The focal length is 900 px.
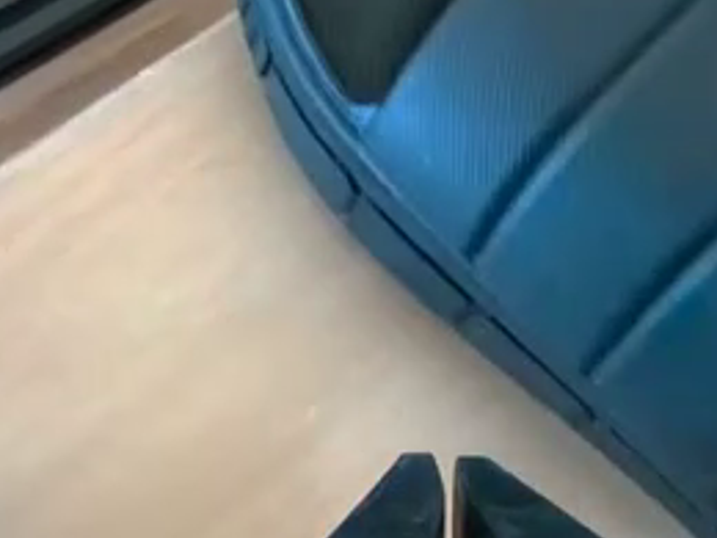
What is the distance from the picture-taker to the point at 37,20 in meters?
0.319

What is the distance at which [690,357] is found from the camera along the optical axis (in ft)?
0.547

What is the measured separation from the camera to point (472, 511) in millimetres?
87

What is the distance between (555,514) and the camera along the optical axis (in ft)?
0.280

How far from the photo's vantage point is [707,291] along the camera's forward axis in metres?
0.165

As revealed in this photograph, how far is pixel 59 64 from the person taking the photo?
32.5 centimetres
